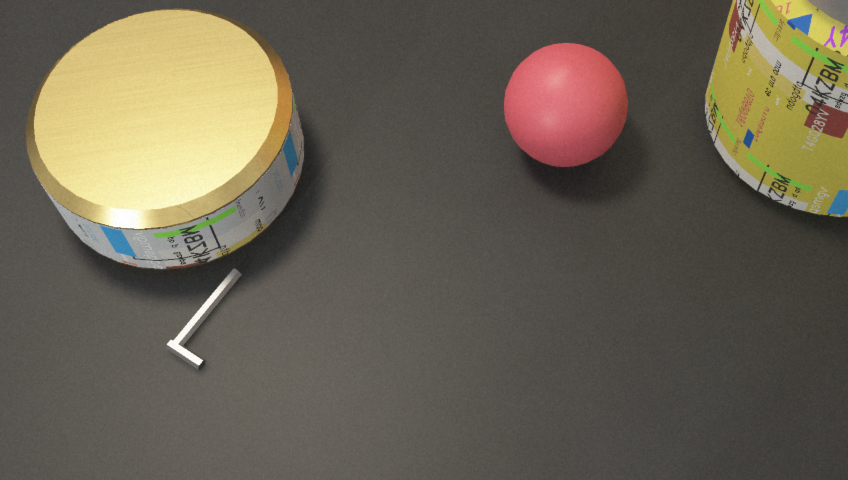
1. Say the depth of the hex key at 197,321.
(A) 53.1 cm (B) 34.4 cm
B
2. What distance is there between the ball at 565,104 and point 218,106?
(A) 4.3 cm (B) 10.8 cm (C) 6.8 cm
B
3. Depth estimate for point 144,61, please.
(A) 13.8 cm (B) 35.4 cm (C) 22.1 cm
B
4. Please report the distance between the lens and the can at 167,138.
(A) 33.9 cm (B) 69.7 cm
A
5. Please verify whether the lens is less than 20 cm from point 715,372.
(A) Yes (B) No
B
6. Is point 583,277 out past 20 cm from the camera?
(A) No (B) Yes
B
